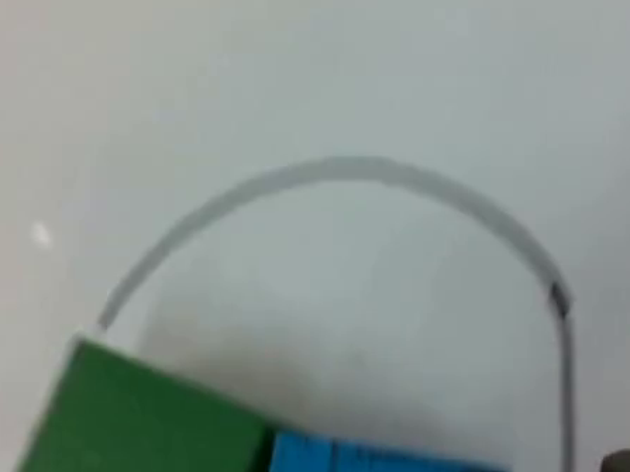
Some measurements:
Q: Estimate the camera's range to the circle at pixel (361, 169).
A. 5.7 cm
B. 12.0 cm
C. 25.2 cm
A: C
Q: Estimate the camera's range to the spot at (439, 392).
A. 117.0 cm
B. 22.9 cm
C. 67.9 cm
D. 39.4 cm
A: B
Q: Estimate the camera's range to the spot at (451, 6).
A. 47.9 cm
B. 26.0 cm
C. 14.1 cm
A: B
